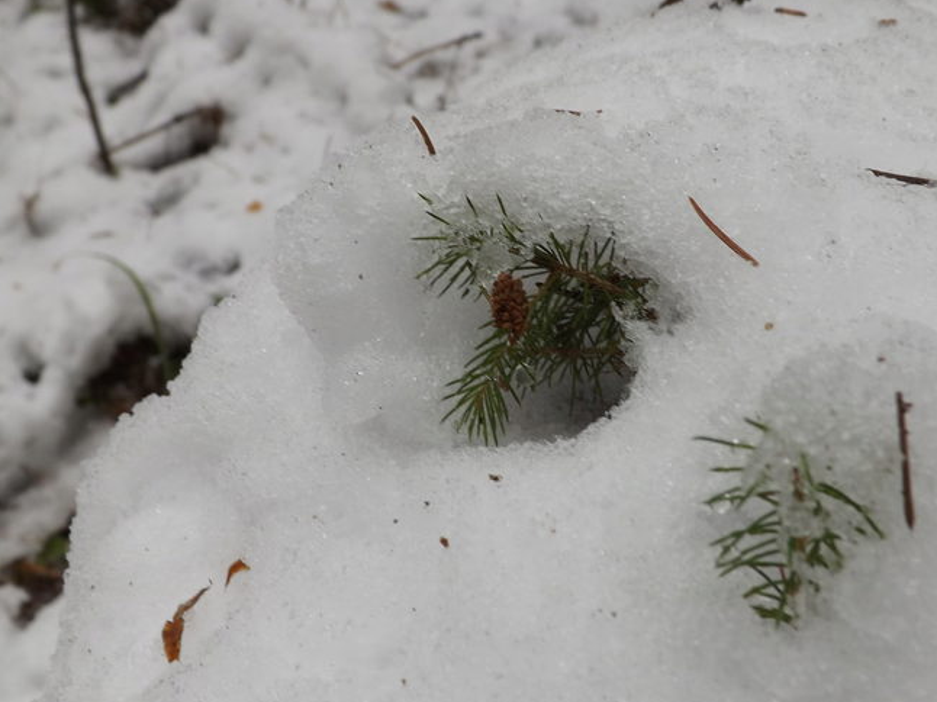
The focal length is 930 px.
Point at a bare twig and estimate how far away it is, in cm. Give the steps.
Location: (905, 460)
Endpoints: (900, 393), (911, 528)
Size in pixels = sqrt((911 - 900)^2 + (528 - 393)^2) = 135 px
Real size: about 3.5 cm
Depth = focal length * real size / size in pixels = 930 * 3.5 / 135 = 24.1 cm
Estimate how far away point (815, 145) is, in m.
0.349
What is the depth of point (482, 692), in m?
0.264
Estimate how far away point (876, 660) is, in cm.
24.5
